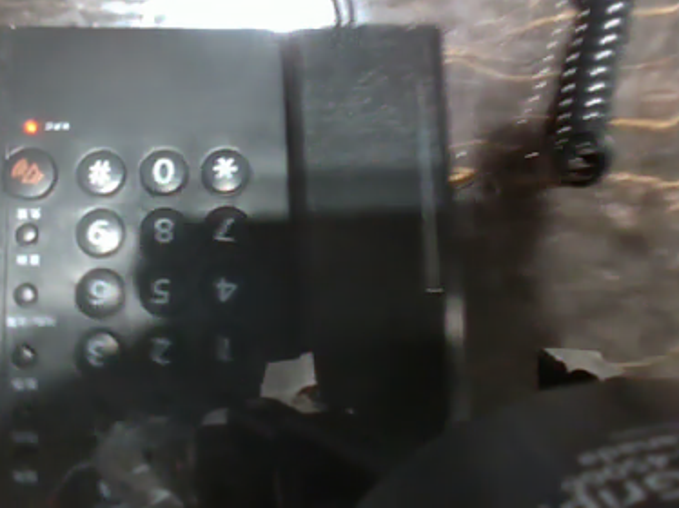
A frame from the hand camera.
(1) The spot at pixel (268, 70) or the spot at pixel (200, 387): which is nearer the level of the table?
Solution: The spot at pixel (268, 70).
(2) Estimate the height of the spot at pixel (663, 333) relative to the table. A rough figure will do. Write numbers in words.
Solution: Zero centimetres.
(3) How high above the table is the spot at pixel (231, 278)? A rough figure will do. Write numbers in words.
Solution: Four centimetres.
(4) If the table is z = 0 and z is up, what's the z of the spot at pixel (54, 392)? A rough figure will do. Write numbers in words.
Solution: Five centimetres.
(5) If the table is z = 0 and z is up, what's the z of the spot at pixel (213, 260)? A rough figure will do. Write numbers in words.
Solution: Four centimetres.
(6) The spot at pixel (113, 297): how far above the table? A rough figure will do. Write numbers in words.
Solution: Four centimetres.
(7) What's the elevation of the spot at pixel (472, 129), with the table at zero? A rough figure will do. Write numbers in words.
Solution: Zero centimetres.
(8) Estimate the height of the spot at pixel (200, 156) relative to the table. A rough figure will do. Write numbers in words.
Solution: Three centimetres.
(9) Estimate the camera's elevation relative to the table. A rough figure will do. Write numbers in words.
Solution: Twenty-seven centimetres.
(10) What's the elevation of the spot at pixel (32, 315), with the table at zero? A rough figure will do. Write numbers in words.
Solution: Four centimetres.
